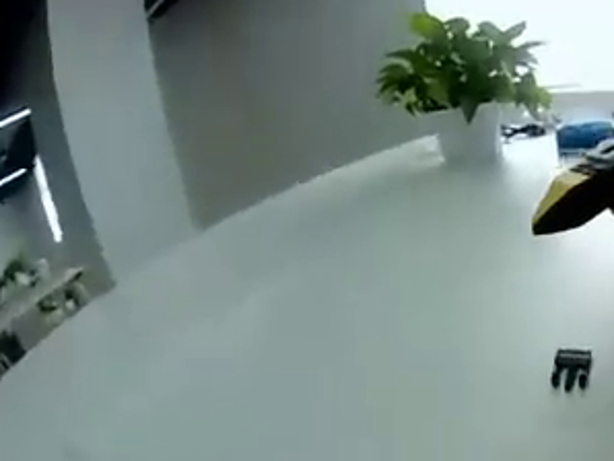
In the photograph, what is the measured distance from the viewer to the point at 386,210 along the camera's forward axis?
25.85 inches

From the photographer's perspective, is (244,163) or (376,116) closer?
(376,116)

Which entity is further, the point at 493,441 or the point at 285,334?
the point at 285,334

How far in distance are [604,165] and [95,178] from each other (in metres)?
2.757

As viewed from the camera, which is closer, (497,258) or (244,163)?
(497,258)

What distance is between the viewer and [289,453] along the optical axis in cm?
21.2

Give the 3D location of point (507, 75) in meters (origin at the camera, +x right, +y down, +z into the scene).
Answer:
(0.373, -0.342, 0.796)

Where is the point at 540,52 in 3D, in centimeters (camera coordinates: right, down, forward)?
(105.7, -98.3, 187.4)

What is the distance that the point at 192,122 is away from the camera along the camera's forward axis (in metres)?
3.612

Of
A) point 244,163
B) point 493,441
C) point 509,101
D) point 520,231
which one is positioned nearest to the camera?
point 493,441

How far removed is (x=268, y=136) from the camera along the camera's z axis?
317.6 cm

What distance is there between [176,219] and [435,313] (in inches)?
109.14

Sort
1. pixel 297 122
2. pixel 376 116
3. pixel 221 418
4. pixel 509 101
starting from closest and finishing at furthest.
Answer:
pixel 221 418
pixel 509 101
pixel 376 116
pixel 297 122

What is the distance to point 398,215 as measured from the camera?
60.9 centimetres

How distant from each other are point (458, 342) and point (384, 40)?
248.4 cm

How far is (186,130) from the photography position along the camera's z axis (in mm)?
3511

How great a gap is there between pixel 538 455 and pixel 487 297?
0.538ft

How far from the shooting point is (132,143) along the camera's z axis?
2.683 metres

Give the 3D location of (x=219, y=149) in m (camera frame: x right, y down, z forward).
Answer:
(-0.739, -0.684, 3.520)

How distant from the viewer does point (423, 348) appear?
0.863ft

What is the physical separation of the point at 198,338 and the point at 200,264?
331 millimetres

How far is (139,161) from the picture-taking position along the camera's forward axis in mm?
2719

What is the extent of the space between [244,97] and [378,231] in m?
2.912
